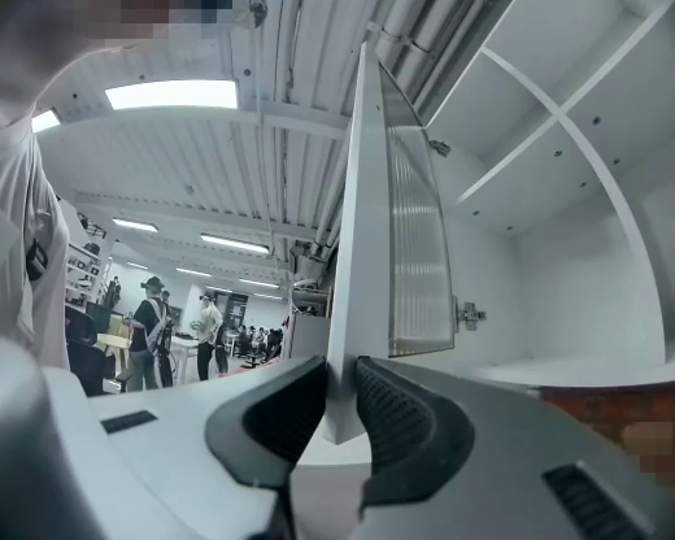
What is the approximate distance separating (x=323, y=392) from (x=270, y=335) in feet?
12.943

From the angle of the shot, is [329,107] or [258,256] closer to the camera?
[329,107]

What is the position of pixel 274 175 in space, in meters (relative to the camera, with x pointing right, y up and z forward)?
(-0.724, 1.076, 2.065)

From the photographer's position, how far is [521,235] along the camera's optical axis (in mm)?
391

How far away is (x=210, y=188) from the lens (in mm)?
2299

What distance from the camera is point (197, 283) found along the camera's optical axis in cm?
343.6

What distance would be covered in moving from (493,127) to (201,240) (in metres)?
4.212

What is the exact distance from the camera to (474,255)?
35.7cm

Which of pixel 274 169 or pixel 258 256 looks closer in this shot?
pixel 274 169

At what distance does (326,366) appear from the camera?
0.109m

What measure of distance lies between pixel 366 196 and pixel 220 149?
2.331 metres

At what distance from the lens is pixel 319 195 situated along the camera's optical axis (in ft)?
7.739

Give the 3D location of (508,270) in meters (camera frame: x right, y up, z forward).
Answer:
(0.402, -0.004, 0.377)

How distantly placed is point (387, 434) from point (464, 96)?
0.672m

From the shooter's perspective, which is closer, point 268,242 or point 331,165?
point 331,165

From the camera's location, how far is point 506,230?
0.393 meters

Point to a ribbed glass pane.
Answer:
(416, 244)

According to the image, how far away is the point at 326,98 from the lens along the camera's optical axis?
1.237 m
